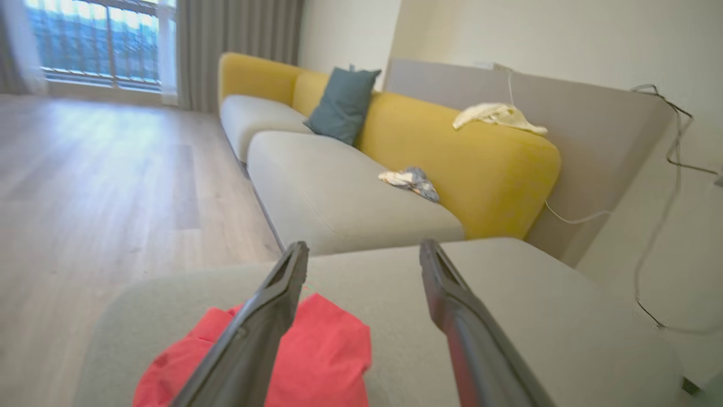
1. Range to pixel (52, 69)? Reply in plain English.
Estimated at 254 cm.
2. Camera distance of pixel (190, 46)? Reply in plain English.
Roughly 293 cm from the viewpoint.
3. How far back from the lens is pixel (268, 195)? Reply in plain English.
The depth is 120 cm.
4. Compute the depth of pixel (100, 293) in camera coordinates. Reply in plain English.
Maybe 80 cm.
